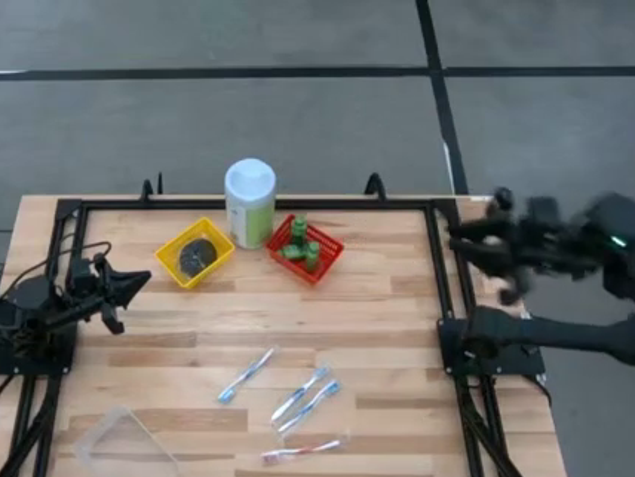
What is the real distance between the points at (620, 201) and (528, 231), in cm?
10.3
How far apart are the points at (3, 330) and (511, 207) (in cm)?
85.4
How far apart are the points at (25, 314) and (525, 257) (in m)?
0.795
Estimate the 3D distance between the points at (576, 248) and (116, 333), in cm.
71.1
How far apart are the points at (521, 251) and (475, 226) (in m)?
0.068
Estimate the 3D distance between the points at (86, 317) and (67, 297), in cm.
5.0
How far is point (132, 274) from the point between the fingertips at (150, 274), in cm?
3.3
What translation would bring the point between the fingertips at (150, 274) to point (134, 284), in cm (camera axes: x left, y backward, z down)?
2.7, 1.6, 1.9
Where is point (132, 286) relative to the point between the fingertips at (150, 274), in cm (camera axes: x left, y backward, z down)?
3.0, 1.5, 2.2
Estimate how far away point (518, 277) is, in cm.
59.6
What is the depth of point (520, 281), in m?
0.592
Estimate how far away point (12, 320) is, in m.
0.844
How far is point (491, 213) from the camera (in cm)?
67.0
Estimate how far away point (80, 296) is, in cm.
83.9
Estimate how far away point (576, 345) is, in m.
0.841
